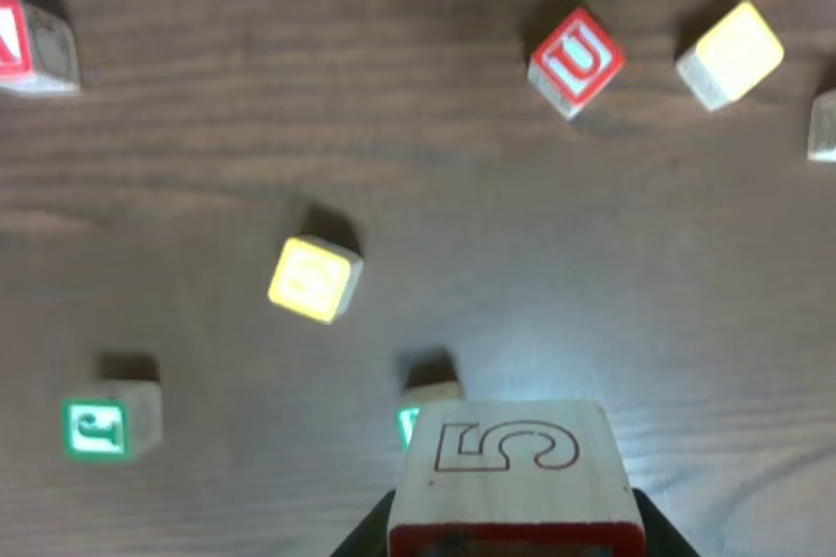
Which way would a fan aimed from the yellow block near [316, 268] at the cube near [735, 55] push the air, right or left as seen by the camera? right
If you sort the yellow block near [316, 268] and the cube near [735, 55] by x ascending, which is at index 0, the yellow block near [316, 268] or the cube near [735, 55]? the yellow block
